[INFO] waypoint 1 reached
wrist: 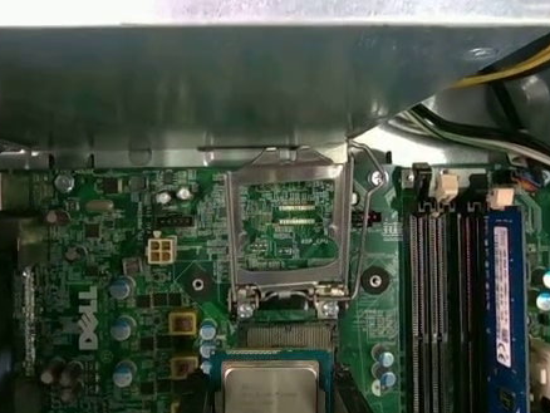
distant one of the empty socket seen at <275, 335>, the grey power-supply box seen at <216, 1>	The empty socket.
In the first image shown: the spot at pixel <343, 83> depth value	11cm.
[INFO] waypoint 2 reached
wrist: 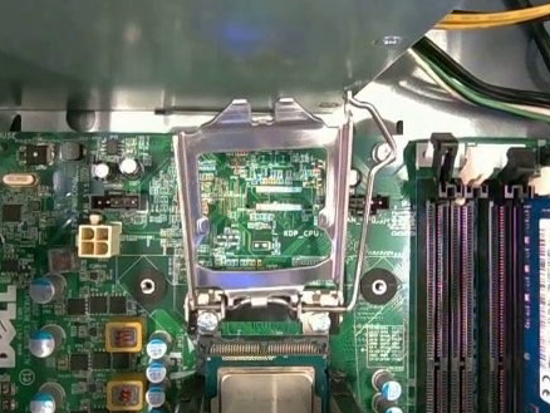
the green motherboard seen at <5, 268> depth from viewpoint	15cm.
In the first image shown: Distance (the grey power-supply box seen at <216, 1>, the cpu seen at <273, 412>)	12cm.
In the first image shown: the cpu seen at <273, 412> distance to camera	15cm.
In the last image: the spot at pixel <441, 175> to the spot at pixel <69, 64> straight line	11cm.
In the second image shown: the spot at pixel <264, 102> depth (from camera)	15cm.
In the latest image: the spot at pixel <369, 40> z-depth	10cm.
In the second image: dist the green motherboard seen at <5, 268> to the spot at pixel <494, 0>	19cm.
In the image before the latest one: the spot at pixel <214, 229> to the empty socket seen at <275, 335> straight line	5cm.
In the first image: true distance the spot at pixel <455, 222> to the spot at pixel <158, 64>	16cm.
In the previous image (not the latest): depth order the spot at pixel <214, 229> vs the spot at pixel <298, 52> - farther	The spot at pixel <214, 229>.
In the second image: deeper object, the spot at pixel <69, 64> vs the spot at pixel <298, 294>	The spot at pixel <298, 294>.
